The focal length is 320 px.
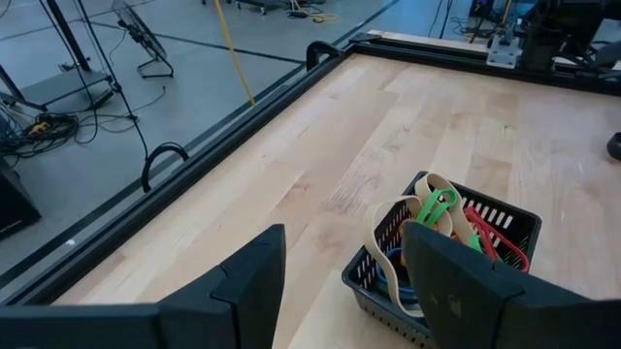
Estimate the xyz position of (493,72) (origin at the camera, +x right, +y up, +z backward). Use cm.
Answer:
(34.2, 20.0, -59.0)

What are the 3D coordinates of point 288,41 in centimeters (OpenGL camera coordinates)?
(-25.2, 141.5, -324.1)

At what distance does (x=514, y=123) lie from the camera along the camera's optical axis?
1.532ft

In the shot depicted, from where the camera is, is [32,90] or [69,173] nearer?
[69,173]

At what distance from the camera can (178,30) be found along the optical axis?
3.59 m

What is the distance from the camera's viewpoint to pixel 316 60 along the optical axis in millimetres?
675

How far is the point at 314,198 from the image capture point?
0.36 meters

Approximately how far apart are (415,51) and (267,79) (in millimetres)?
2056

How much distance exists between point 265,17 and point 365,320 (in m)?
4.26

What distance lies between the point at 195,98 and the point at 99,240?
2254mm

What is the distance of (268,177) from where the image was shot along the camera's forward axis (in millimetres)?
387

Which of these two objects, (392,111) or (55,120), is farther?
(55,120)

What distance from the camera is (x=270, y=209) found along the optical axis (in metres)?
0.35

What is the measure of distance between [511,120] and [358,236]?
33.5cm

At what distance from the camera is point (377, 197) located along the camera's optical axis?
357 mm

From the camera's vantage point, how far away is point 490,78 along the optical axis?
1.922ft

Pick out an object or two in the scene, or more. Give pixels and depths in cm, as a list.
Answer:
- bin (386, 308): 21.4 cm

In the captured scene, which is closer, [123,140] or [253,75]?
[123,140]
